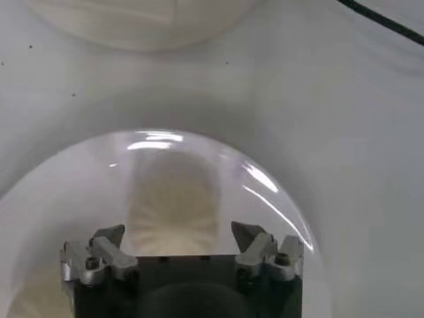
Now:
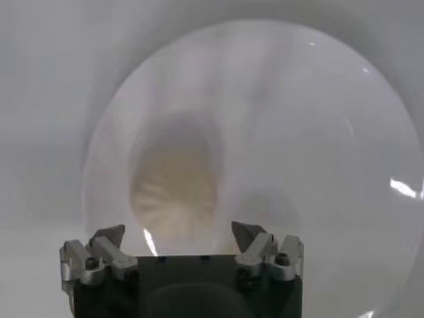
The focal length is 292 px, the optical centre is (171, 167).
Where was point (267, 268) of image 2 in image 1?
on the gripper
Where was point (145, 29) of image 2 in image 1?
[38, 129]
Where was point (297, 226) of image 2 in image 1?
out of view
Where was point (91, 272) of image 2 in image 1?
on the gripper
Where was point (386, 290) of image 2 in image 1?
out of view
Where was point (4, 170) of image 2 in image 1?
out of view
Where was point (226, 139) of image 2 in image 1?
[126, 242]
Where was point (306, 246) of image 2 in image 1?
out of view
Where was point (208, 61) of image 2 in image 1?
[101, 164]
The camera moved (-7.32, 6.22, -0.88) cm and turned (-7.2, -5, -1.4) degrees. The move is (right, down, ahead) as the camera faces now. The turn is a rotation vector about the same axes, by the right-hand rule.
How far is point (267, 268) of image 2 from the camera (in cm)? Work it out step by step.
Match in image 1: it moves with the camera, so can't triangulate
Depth by eye ≈ 15.7 cm
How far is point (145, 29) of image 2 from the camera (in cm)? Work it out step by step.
Match in image 1: (38, 129)
Lens distortion: small
Corrected for the turn = (38, 129) rotated by (7.2, 5, 1.4) degrees = (66, 90)
Disparity in x = 66 − 145 = -79 px
Pixels from centre = 66 − 171 = -105 px
Depth = (focal length × move right − pixels from centre × move ahead) ÷ disparity = (292 × (-7.32) − (-105) × (-0.88)) ÷ (-79) = (-2137.44 − 92.4) ÷ (-79) = -2229.84 ÷ (-79) = 28.2 cm
